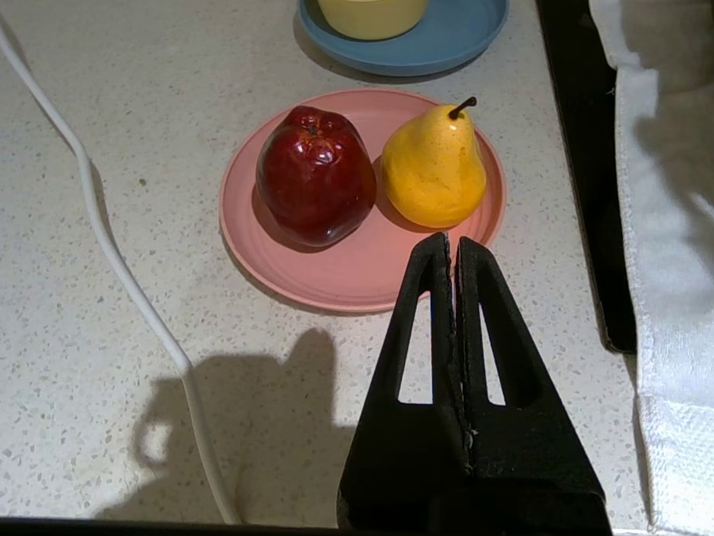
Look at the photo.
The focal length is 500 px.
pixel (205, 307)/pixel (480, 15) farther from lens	pixel (480, 15)
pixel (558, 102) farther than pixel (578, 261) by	0.08 metres
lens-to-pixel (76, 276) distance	0.36 metres
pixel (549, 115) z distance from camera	0.42 metres
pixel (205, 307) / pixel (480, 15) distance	0.38 metres
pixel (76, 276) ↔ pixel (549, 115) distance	0.39 metres
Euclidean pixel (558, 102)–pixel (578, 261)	0.17 metres
